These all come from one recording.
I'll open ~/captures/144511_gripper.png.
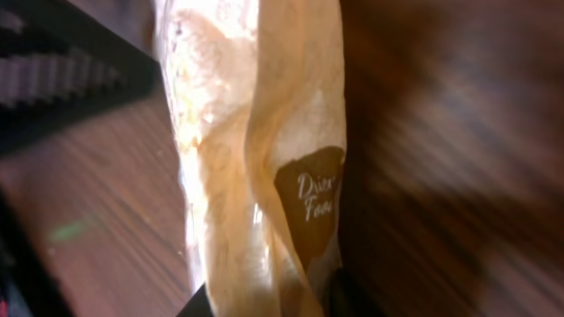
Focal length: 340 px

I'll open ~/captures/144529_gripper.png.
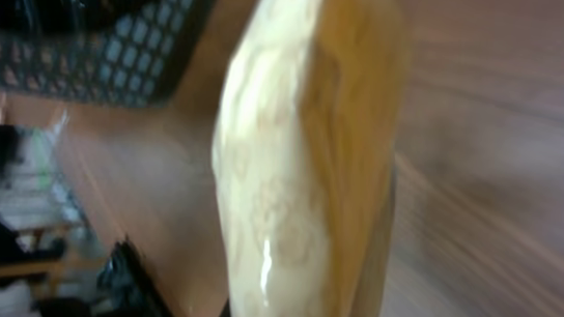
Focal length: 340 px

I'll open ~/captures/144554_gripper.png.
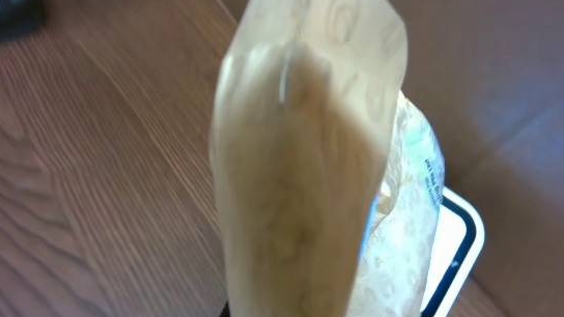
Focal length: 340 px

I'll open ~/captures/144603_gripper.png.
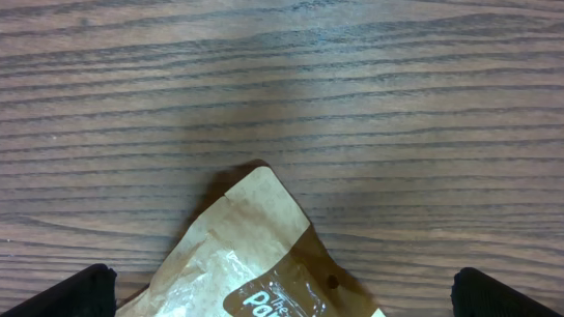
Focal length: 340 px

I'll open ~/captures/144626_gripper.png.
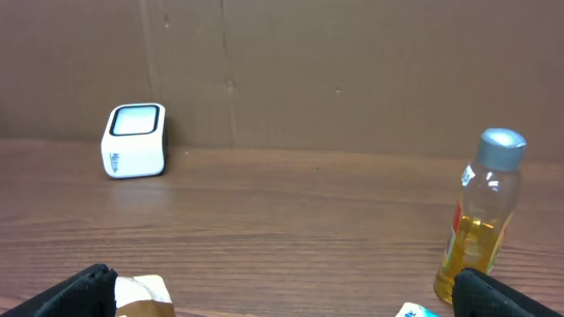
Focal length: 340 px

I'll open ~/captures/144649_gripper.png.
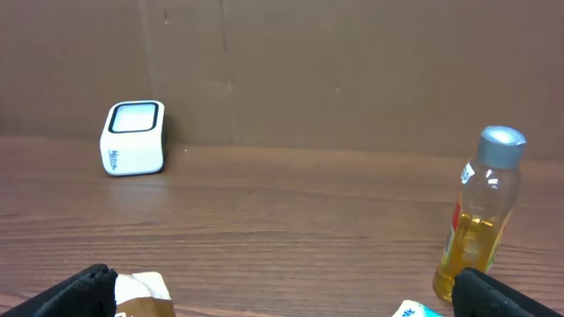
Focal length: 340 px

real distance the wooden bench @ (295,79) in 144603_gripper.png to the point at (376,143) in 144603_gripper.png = 0.05 m
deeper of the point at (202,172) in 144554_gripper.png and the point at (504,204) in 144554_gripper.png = the point at (202,172) in 144554_gripper.png
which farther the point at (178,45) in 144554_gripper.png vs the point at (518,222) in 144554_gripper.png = the point at (178,45) in 144554_gripper.png
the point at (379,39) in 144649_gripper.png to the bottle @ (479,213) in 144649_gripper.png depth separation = 0.27 m
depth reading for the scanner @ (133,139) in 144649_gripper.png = 0.52 m
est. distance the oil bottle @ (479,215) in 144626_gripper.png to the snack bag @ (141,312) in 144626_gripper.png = 0.29 m
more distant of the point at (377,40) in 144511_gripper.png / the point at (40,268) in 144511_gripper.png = the point at (40,268) in 144511_gripper.png
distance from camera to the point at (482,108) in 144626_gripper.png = 0.56 m
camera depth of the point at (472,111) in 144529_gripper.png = 0.29 m
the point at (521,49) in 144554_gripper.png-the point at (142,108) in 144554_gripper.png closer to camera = the point at (521,49) in 144554_gripper.png
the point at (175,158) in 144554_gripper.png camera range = 0.31 m
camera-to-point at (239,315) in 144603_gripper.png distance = 0.17 m
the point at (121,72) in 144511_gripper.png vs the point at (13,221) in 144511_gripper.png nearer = the point at (121,72) in 144511_gripper.png
